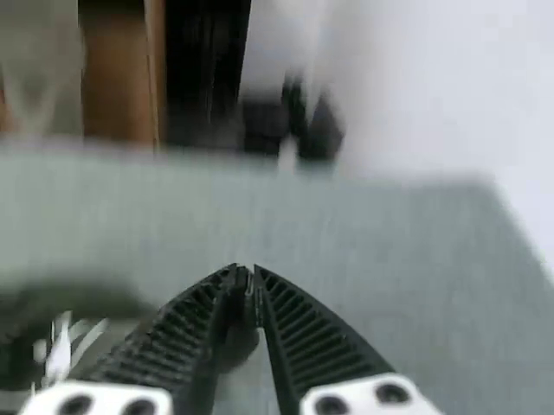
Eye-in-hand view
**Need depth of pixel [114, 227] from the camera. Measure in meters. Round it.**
I'd say 0.45m.

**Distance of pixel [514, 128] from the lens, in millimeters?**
That's 504mm.

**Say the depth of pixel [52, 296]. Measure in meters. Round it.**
0.39m, roughly.

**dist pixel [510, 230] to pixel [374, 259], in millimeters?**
It comes to 182mm.

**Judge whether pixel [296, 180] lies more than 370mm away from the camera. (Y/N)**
Y.

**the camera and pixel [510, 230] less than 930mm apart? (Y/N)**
Y.

